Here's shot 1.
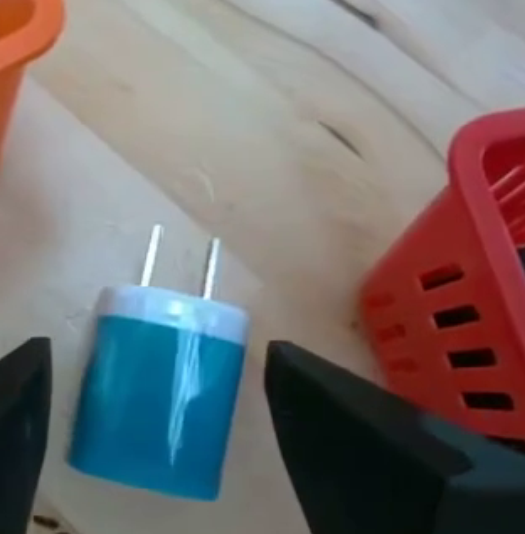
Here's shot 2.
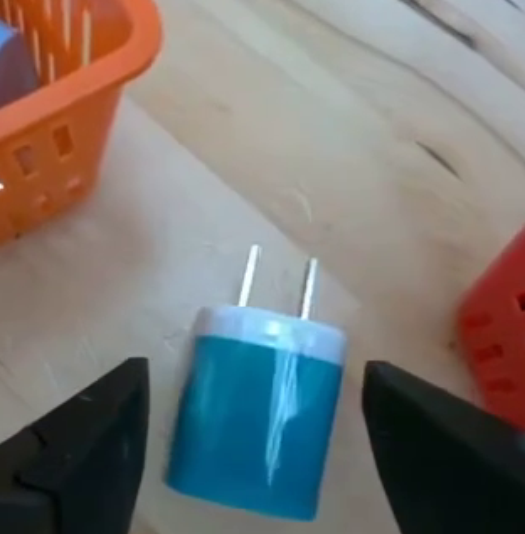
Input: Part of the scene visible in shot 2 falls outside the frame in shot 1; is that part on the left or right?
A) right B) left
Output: B
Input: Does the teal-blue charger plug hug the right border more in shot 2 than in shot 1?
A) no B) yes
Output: B
